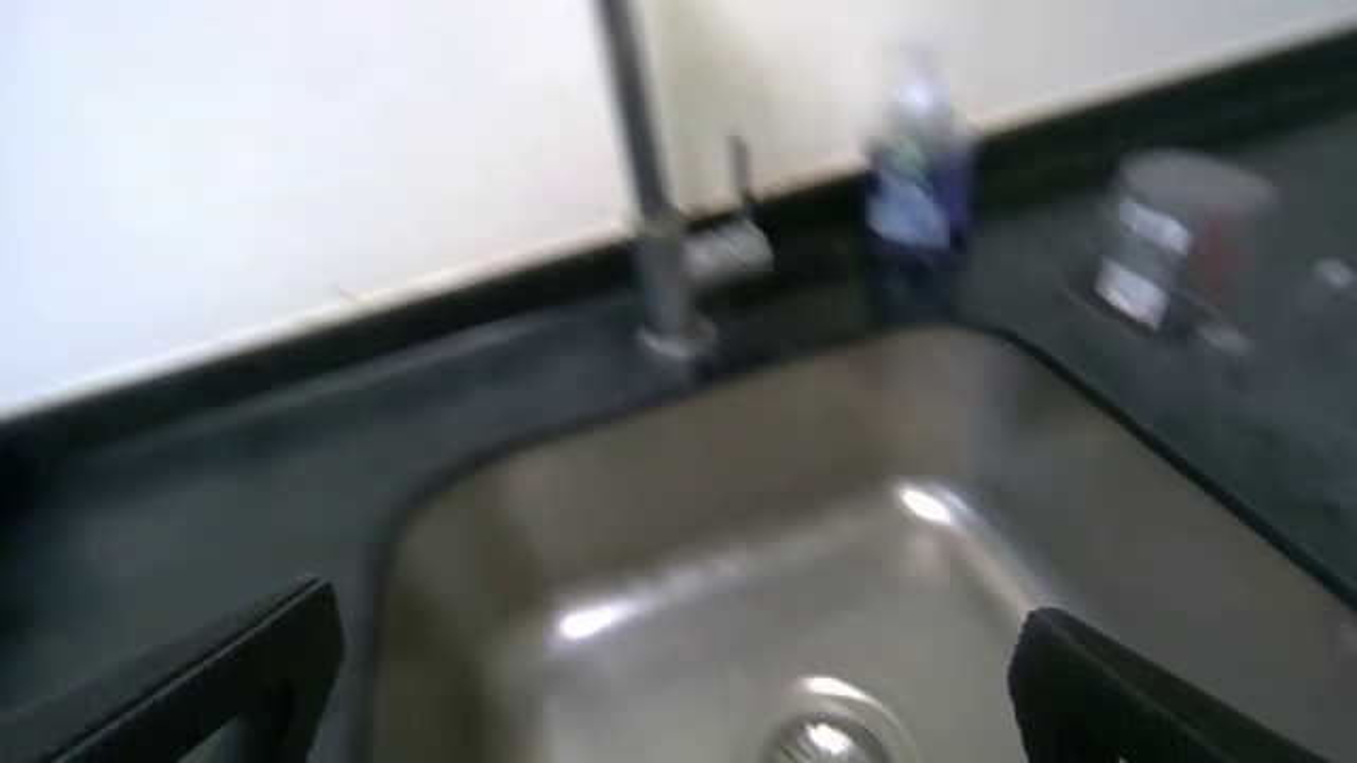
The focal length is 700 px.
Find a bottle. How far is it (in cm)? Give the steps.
Position in the image: (921, 149)
Edge pixels: (870, 151), (972, 156)
Size in the image = sqrt((972 - 870)^2 + (156 - 151)^2) = 102 px
Actual size: about 7.7 cm
Depth = focal length * actual size / size in the image = 700 * 7.7 / 102 = 52.8 cm
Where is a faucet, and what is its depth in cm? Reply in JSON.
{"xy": [681, 263], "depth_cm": 47.1}
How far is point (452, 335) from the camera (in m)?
0.553
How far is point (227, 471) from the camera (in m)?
0.477
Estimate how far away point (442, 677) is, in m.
0.399
